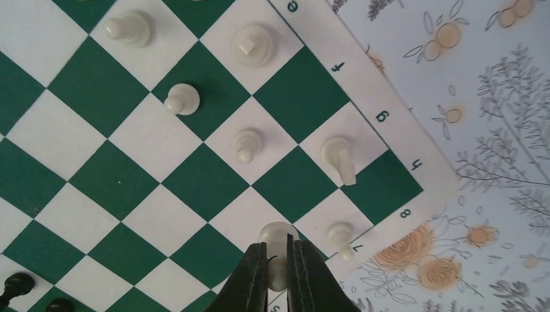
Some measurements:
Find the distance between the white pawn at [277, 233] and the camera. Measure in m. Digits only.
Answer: 0.103
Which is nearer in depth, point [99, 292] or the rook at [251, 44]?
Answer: rook at [251, 44]
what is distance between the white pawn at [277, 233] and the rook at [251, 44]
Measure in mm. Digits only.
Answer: 91
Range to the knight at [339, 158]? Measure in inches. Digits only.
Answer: 5.9
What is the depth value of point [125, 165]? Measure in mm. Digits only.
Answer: 157
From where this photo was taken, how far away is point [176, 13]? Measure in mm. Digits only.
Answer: 131
